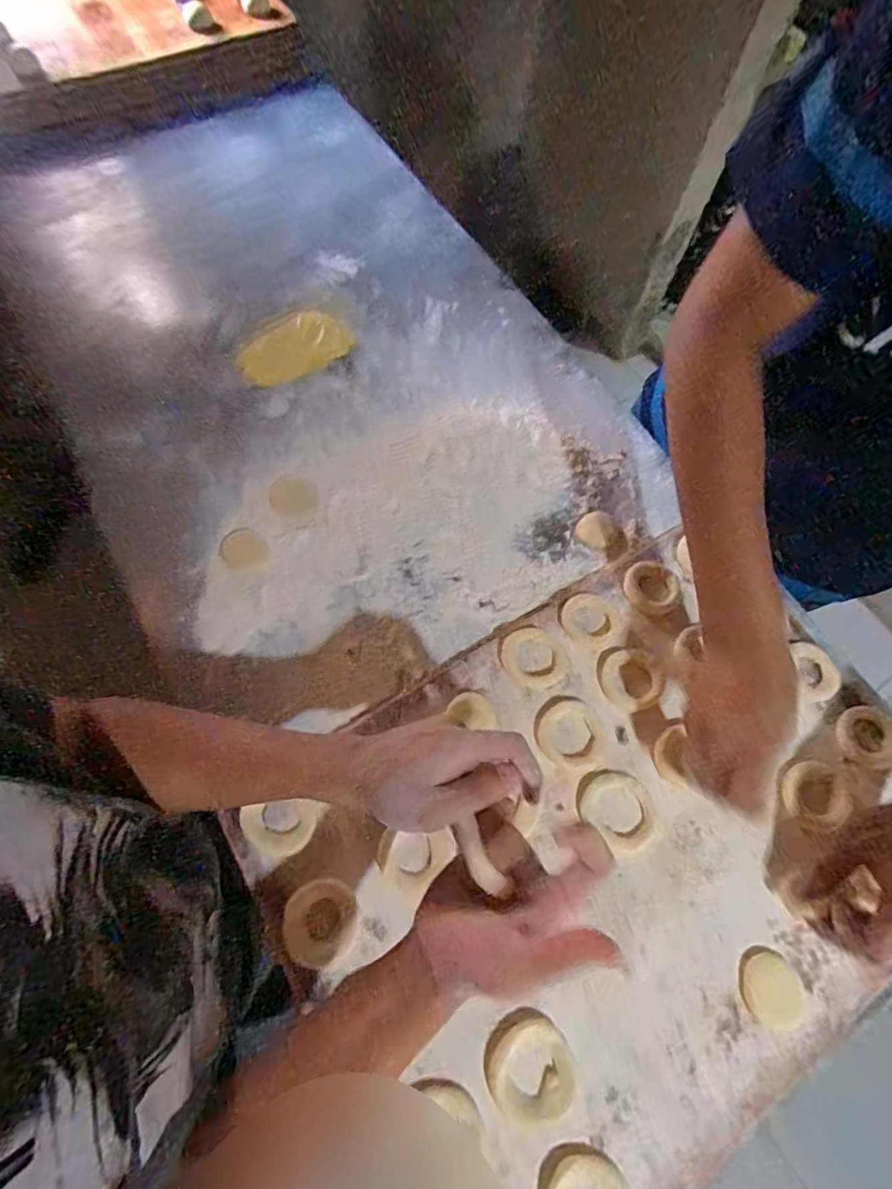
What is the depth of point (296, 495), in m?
0.63
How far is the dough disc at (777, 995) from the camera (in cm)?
43.6
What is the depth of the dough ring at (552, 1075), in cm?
40.5
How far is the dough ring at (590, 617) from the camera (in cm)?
56.9
